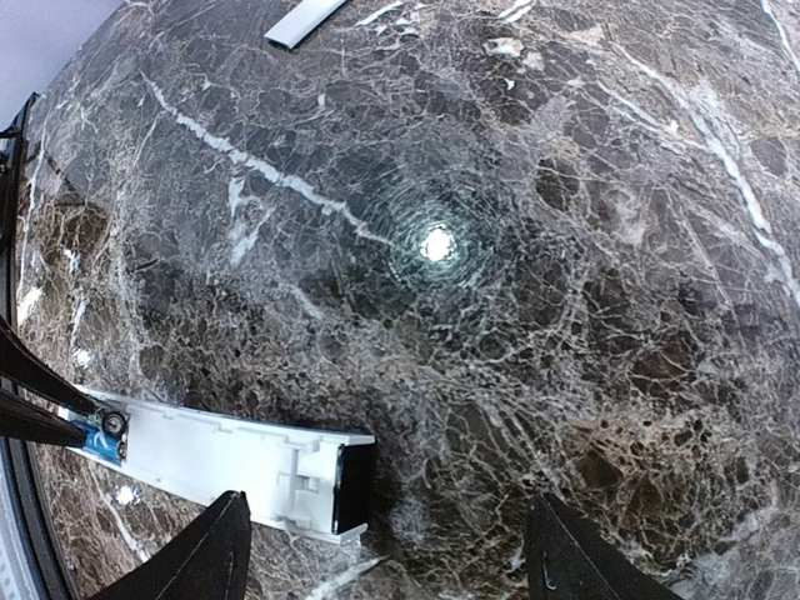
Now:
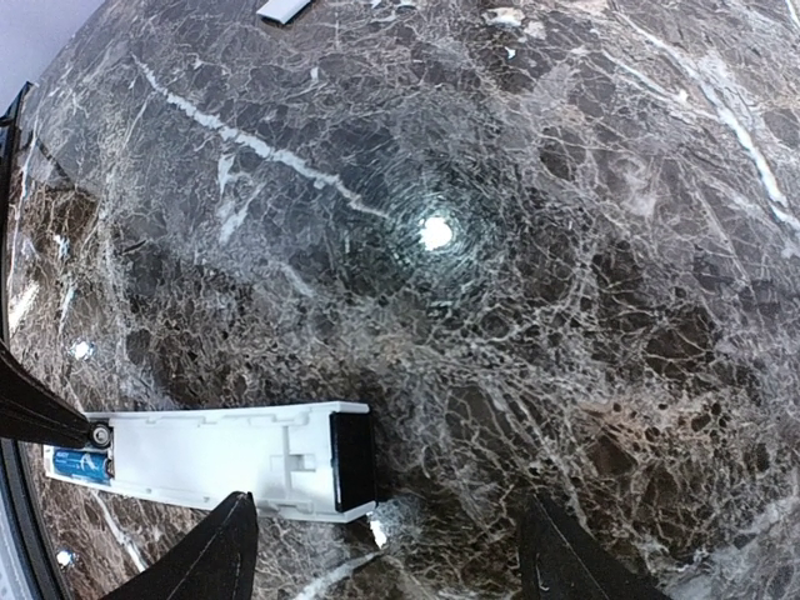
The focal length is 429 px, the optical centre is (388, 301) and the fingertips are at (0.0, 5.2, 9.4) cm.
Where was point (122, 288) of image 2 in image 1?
[135, 305]
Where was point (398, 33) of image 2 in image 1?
[401, 61]
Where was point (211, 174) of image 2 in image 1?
[222, 196]
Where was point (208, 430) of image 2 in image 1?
[223, 438]
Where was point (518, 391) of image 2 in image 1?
[512, 409]
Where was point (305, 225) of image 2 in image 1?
[314, 250]
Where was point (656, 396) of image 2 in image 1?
[641, 414]
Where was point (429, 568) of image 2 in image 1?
[430, 571]
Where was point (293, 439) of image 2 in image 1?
[301, 462]
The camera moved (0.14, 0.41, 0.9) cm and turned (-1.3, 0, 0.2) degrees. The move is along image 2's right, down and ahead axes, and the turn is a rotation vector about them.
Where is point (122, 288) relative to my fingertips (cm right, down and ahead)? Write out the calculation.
In image 1: (135, 305)
Lens distortion: too large to triangulate
Depth by eye ≈ 17.2 cm
Right of the camera ≈ -12.2 cm
Down from the camera ≈ -0.6 cm
Offset = (right, down, depth) − fingertips = (-12.2, -0.6, 17.2) − (0.0, 5.2, 9.4) = (-12.2, -5.8, 7.8) cm
Between the fingers? no
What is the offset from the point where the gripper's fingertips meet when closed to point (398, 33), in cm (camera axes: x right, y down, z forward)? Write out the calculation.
In image 1: (401, 61)
Lens distortion: too large to triangulate
Depth by eye ≈ 15.4 cm
Right of the camera ≈ 0.4 cm
Down from the camera ≈ -11.1 cm
Offset = (right, down, depth) − fingertips = (0.4, -11.1, 15.4) − (0.0, 5.2, 9.4) = (0.4, -16.3, 6.0) cm
Between the fingers? no
